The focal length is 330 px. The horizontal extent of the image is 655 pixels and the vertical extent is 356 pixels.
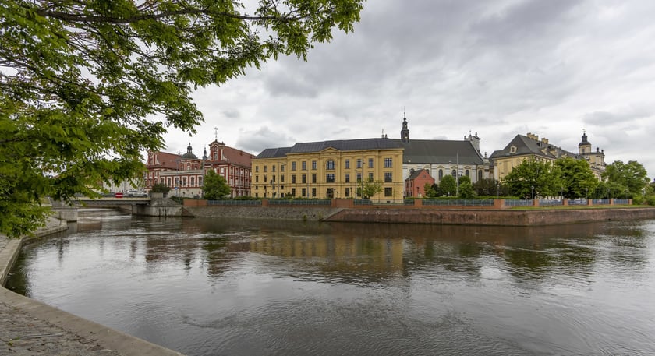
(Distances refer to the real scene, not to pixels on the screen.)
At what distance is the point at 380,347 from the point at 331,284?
18.9 ft

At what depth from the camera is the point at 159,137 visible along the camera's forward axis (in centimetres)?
618

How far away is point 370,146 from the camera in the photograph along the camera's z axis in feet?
215

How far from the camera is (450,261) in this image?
19.0 m

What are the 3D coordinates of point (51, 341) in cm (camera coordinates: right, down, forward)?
(-558, 332, 671)

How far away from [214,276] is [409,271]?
9430 mm

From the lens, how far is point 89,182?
4160 millimetres

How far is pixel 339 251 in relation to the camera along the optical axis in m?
22.7

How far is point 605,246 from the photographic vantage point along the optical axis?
25312 millimetres

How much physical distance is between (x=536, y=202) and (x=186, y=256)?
42793mm

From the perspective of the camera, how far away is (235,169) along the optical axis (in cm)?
7894

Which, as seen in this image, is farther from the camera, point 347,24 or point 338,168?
point 338,168

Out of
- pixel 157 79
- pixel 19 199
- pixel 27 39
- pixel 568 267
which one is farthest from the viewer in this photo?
pixel 568 267

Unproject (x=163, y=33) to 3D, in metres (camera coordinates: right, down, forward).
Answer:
(-2.64, -2.32, 5.34)

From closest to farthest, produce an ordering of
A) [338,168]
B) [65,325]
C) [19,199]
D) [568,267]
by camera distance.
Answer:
[19,199]
[65,325]
[568,267]
[338,168]

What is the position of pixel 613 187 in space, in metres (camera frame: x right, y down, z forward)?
(64.23, 2.10, 74.44)

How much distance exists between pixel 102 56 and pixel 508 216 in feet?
142

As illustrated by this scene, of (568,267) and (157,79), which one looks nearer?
(157,79)

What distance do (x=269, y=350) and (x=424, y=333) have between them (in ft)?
14.0

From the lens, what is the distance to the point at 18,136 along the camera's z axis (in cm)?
356

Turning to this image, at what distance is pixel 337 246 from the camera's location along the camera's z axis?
81.6ft

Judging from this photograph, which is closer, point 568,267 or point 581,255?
point 568,267

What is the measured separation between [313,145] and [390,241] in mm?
45946
